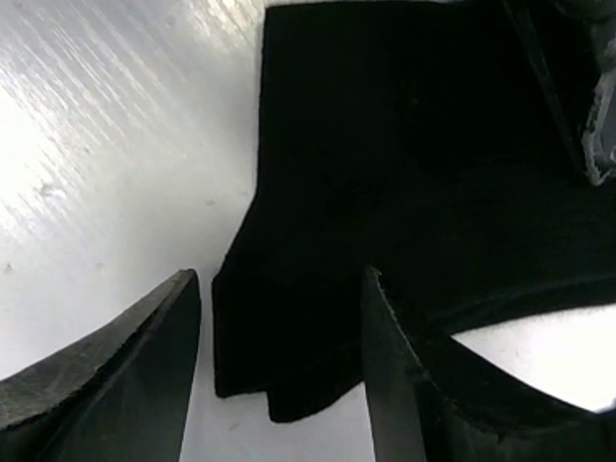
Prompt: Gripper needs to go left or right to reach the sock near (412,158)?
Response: right

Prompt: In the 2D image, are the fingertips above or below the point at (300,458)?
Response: above

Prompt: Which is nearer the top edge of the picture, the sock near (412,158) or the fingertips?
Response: the sock near (412,158)

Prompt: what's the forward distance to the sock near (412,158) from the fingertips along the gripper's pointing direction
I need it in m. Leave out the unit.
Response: 0.031

